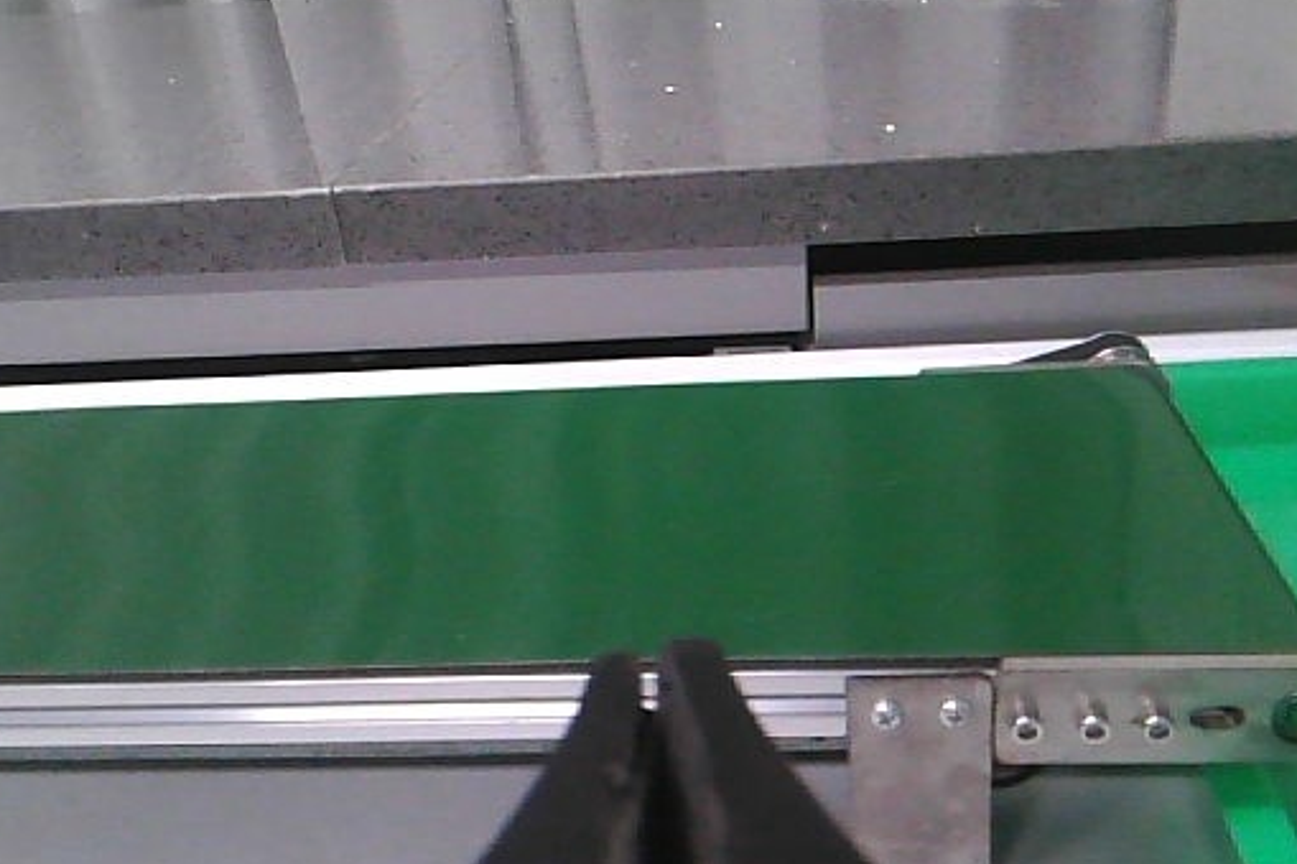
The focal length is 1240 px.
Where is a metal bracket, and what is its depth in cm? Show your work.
Location: (916, 730)
Opposite edges: (852, 784), (989, 784)
Span in pixels = 989 - 852 = 137 px
True span ~ 3.0 cm
Depth = focal length * true span / span in pixels = 1240 * 3.0 / 137 = 27.2 cm
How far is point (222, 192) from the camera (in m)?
0.526
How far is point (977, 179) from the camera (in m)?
0.496
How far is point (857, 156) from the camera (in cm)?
50.0
